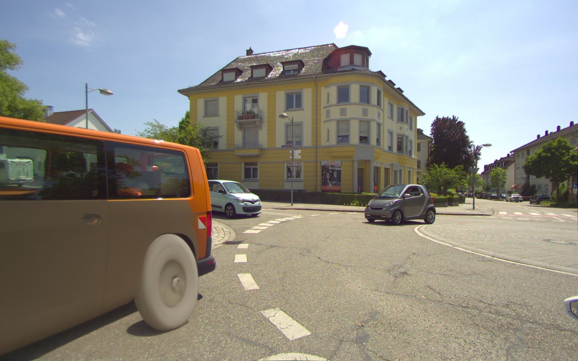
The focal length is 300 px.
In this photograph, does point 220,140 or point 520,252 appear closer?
point 520,252

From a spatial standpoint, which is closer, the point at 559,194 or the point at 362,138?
the point at 362,138

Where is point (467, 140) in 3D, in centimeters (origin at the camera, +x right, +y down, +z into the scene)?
(2876, -660, 4846)

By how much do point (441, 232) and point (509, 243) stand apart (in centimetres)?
163

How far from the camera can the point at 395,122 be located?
3399cm

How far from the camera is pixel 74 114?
40185mm

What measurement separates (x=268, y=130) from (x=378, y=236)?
22.6m

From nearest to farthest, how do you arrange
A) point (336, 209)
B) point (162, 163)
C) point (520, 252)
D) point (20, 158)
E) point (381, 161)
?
point (20, 158)
point (162, 163)
point (520, 252)
point (336, 209)
point (381, 161)

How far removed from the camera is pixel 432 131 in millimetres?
50910

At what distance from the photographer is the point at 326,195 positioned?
2158 cm

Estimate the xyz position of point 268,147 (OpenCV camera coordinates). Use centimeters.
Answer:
(-227, -335, 2924)

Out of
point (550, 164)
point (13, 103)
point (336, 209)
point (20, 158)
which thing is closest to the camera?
point (20, 158)

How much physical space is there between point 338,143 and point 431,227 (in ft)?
57.5

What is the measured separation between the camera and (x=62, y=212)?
8.39 ft

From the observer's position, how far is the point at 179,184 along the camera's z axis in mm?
3821

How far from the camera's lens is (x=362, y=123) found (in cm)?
2667

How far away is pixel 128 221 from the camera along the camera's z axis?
2950mm

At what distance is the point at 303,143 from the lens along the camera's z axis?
92.5 feet

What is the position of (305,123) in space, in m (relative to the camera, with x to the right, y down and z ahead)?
(1.38, -5.40, 28.09)

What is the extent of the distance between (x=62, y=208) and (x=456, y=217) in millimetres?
15540

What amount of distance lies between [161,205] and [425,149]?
180ft

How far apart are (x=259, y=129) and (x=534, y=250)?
25.4m

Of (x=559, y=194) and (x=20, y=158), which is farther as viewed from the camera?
(x=559, y=194)
